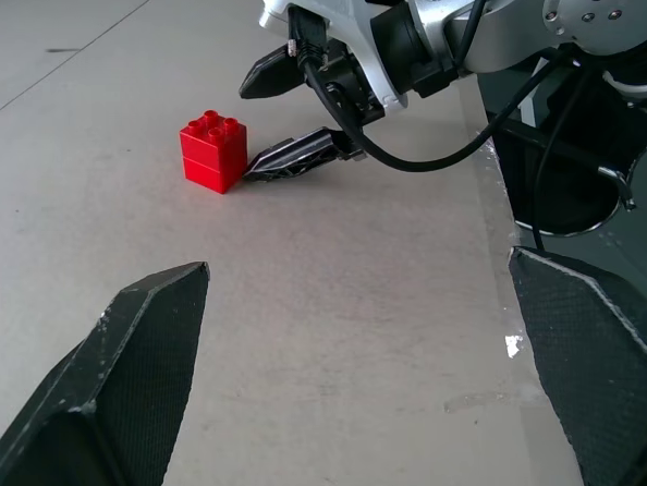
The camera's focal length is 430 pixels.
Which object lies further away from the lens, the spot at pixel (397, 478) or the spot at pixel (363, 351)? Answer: the spot at pixel (363, 351)
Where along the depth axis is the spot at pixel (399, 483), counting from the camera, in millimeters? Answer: around 174mm
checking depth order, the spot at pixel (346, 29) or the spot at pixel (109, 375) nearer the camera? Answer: the spot at pixel (109, 375)
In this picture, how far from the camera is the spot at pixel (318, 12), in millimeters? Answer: around 223mm
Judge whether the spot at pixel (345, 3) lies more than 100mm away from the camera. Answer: yes
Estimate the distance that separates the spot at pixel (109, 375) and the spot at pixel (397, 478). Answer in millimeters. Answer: around 152mm
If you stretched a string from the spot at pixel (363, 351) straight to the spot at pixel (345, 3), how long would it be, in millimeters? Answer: around 183mm
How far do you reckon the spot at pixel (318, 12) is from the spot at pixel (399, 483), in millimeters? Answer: around 227mm
